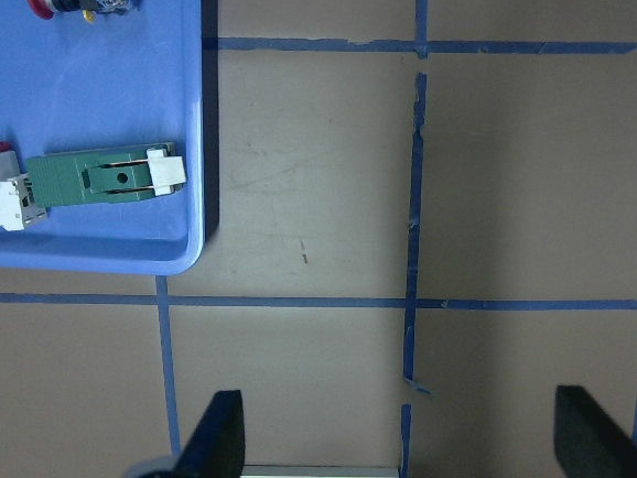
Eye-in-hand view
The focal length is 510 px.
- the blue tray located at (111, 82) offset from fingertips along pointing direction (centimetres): 30.0
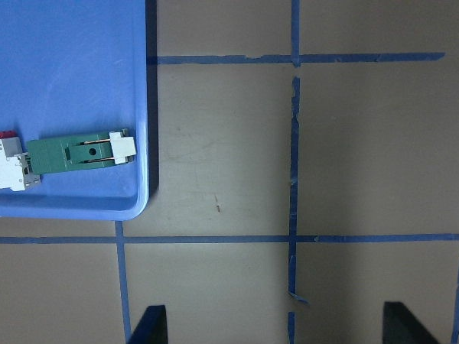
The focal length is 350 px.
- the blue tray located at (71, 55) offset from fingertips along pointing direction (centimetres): 30.4
